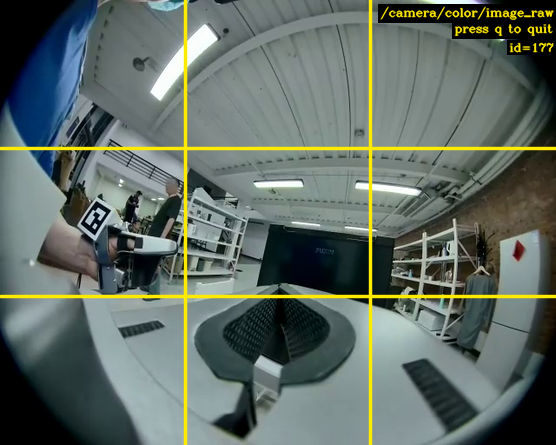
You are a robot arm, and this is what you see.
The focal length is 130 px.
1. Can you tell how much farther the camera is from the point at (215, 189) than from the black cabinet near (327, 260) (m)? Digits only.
7.76
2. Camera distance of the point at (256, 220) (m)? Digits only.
5.67
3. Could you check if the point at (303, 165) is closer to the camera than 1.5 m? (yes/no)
no
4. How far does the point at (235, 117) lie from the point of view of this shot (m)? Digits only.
1.65
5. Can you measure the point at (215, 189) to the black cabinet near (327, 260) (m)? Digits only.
9.21
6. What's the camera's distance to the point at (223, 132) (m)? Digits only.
1.98
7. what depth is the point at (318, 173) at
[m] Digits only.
2.64
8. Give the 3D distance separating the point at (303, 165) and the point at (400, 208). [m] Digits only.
2.97
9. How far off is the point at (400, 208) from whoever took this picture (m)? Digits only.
2.85
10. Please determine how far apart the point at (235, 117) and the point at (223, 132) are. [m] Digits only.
0.46
